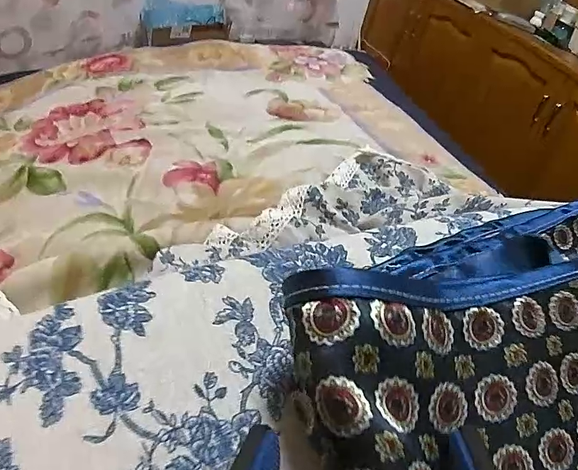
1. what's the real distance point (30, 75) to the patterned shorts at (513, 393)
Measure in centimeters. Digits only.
125.3
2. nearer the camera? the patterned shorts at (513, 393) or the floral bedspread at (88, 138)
patterned shorts
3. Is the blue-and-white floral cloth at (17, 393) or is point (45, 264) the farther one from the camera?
point (45, 264)
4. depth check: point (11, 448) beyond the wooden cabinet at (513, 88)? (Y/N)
N
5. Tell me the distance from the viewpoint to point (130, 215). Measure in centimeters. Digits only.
61.8
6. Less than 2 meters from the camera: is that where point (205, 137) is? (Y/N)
Y
